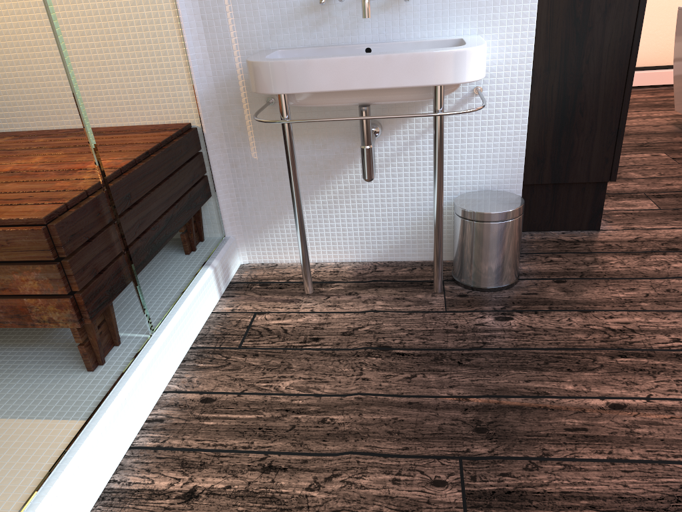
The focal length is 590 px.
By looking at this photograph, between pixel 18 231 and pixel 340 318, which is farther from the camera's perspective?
pixel 340 318

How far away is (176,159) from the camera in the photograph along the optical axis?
1737 millimetres

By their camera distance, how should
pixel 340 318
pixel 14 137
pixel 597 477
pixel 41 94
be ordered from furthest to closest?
pixel 340 318 → pixel 597 477 → pixel 41 94 → pixel 14 137

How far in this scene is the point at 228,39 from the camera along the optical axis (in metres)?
1.84

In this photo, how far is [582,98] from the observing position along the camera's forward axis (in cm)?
204

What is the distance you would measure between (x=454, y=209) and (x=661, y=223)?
991mm

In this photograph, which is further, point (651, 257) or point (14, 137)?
point (651, 257)

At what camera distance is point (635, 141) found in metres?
3.38

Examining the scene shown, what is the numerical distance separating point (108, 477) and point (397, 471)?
24.9 inches

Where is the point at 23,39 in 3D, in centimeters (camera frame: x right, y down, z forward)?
(-58, -44, 108)

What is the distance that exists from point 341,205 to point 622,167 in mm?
1694

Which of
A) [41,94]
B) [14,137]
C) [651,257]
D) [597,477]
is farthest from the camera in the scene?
[651,257]

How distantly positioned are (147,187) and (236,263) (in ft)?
2.21

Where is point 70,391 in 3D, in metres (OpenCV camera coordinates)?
(-0.55, 0.23, 1.20)

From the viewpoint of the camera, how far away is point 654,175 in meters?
2.82

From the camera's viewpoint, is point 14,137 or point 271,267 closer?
point 14,137

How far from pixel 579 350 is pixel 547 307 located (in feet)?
0.78

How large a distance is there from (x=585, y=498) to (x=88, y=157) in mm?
1245

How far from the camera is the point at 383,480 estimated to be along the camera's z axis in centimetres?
124

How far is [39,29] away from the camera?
1.13 meters

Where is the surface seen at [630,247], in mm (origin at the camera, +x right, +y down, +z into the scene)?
(1045, -115, 2132)

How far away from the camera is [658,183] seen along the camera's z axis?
2716mm

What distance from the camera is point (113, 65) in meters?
1.39
